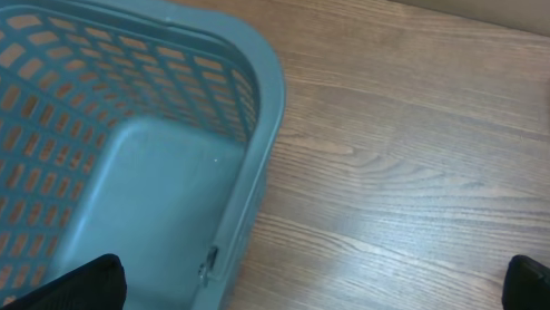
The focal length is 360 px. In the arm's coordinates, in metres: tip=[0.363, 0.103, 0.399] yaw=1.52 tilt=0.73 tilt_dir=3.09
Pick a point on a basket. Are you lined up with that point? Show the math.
Basket: at (117, 85)
Spot straight below the gripper: (307, 254)
Gap right in the image ≈ -0.224 m
Gap up in the image ≈ 0.190 m
Image right, in the arm's axes = (cos(yaw), sin(yaw)) = (cos(1.52), sin(1.52)) = (0.051, 0.999)
Image up, in the arm's axes = (-sin(yaw), cos(yaw)) = (-0.999, 0.051)
Move = gap right · image right + gap up · image up = -0.224 · (0.051, 0.999) + 0.190 · (-0.999, 0.051) = (-0.201, -0.214) m
New position = tip + move = (0.363, 0.103) + (-0.201, -0.214) = (0.162, -0.111) m
Distance to move = √((-0.201)² + (-0.214)²) = 0.294 m
Lined up (within 0.02 m)? 0.294 ≥ 0.02, so no
